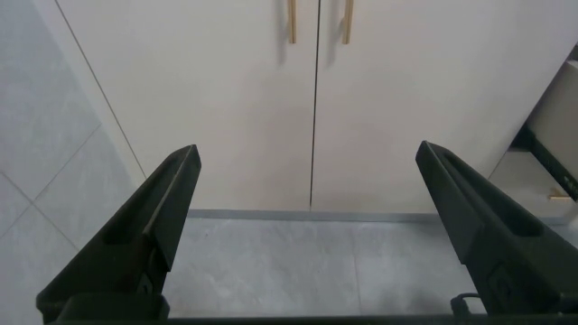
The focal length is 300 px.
1. Depth reading at the point at (293, 141) in millimetres? Number only.
578
2. Please identify which of the point at (163, 140) and the point at (223, 243) is nearest the camera.
point at (163, 140)
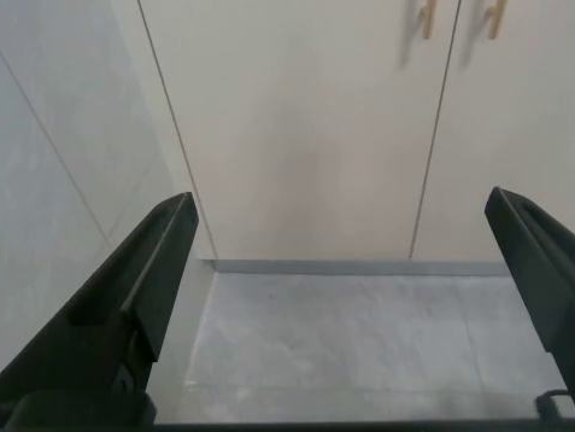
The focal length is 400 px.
3. Depth reading at the point at (48, 63) in millimetres? Number only.
392
4. Please identify which of the point at (74, 219) and the point at (181, 402) is nearest the camera.
point at (74, 219)
